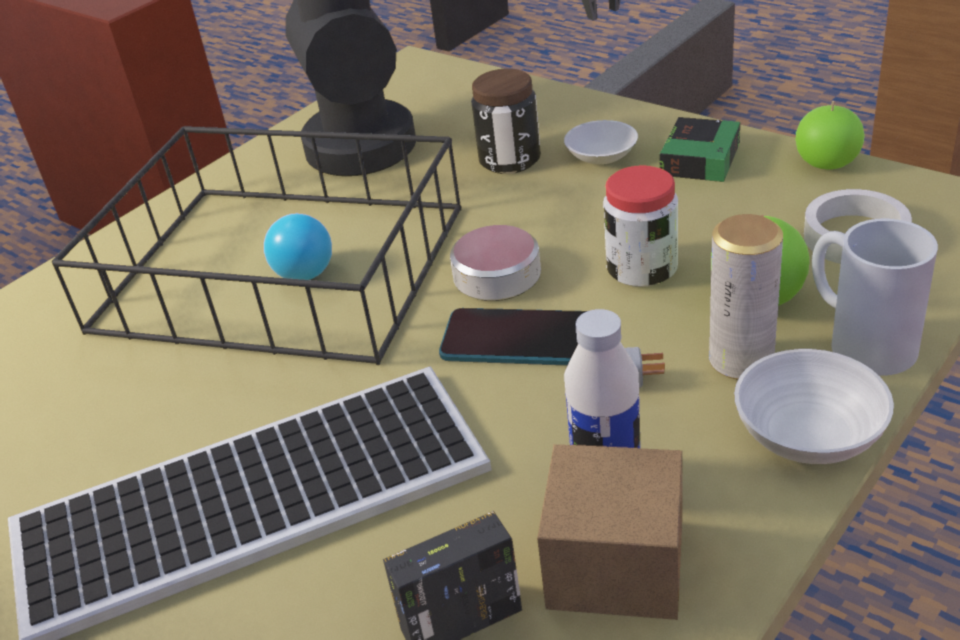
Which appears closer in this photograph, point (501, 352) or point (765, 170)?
point (501, 352)

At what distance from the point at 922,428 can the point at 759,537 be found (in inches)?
51.45

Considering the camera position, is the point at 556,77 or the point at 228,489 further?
the point at 556,77

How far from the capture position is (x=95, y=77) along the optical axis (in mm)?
2307

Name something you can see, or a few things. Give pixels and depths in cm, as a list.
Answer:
- can [495,262]: 100.9 cm
- mug [878,292]: 83.5 cm

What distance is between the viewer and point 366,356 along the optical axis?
965mm

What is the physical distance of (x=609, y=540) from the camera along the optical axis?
0.685 metres

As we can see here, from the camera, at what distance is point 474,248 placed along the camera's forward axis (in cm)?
103.1

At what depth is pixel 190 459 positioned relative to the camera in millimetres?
871

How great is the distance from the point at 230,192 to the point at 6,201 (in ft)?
6.664

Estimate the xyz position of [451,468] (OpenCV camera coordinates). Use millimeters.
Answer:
(-22, 114, 835)

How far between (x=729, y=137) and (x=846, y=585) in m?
0.866

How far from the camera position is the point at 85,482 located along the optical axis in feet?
2.915

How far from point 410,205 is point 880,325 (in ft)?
1.392

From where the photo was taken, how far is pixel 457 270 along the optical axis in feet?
3.334

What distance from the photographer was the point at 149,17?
2220 mm

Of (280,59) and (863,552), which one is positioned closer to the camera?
(863,552)

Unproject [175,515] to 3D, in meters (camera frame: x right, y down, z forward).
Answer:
(-0.233, 0.150, 0.828)
